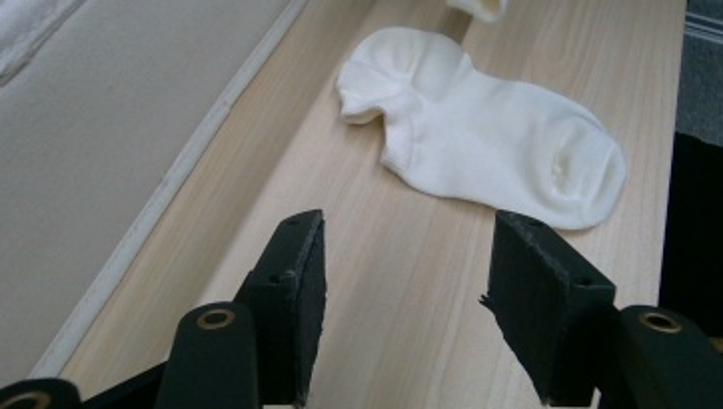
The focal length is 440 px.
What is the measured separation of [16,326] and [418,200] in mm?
164

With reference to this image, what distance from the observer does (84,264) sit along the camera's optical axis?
0.172 metres

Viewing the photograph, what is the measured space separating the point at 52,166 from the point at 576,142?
217 millimetres

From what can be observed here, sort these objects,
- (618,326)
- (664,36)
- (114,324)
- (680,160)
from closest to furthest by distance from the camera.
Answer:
1. (618,326)
2. (114,324)
3. (664,36)
4. (680,160)

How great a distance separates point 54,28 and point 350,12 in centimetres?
17.6

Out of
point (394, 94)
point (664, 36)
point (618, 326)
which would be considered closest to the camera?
point (618, 326)

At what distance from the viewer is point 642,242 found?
0.654 ft

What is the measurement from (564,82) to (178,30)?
0.200 m

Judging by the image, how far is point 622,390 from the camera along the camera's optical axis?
0.206ft

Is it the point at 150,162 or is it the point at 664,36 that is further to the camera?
the point at 664,36

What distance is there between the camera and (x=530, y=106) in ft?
0.761

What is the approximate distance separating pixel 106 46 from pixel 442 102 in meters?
0.154

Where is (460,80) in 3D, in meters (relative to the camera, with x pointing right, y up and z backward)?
(0.055, 0.068, -0.240)

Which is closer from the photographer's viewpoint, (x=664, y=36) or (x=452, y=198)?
(x=452, y=198)

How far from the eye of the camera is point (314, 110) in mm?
234

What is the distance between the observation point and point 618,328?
0.215ft

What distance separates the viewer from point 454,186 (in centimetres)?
21.1

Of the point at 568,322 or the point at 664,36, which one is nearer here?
the point at 568,322

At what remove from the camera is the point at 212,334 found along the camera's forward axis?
65 mm

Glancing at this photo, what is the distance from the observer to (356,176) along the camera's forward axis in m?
0.215

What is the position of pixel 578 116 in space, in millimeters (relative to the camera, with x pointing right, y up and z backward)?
(109, 44, -216)

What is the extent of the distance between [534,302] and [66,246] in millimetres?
162

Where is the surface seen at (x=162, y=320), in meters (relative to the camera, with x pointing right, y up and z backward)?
(-0.084, -0.049, -0.183)
